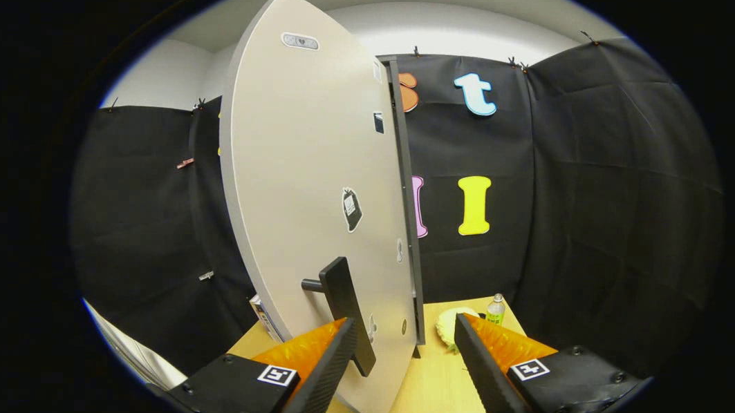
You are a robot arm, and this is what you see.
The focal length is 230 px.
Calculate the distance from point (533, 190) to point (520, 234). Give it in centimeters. ~26.8 cm
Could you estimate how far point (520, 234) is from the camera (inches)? It's about 37.6 in away.
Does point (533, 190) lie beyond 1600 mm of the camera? no
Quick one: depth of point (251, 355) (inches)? Approximately 23.8 in.
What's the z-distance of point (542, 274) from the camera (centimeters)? I'd estimate 84.0 cm.
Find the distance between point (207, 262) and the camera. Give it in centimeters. Roughly 100.8 cm from the viewpoint.
